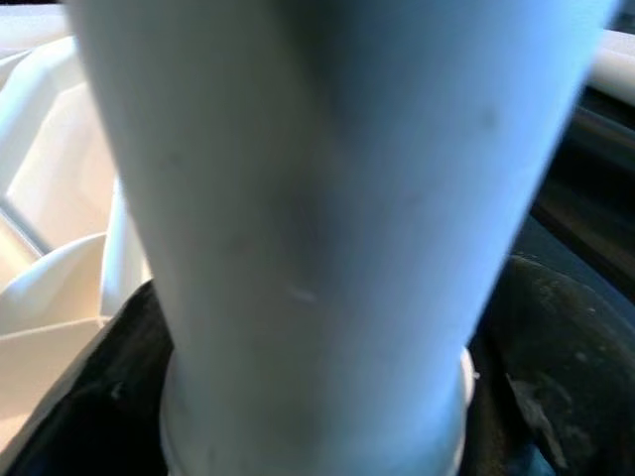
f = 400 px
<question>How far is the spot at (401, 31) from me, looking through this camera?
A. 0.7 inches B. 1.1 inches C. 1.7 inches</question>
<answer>C</answer>
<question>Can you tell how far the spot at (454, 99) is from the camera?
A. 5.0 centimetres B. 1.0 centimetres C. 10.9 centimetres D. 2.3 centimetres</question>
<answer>A</answer>
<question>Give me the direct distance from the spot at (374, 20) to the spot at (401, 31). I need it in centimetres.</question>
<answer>0.3 centimetres</answer>
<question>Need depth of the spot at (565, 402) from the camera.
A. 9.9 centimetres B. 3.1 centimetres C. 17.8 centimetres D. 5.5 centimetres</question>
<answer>D</answer>
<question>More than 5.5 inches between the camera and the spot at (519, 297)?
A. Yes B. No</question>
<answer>B</answer>
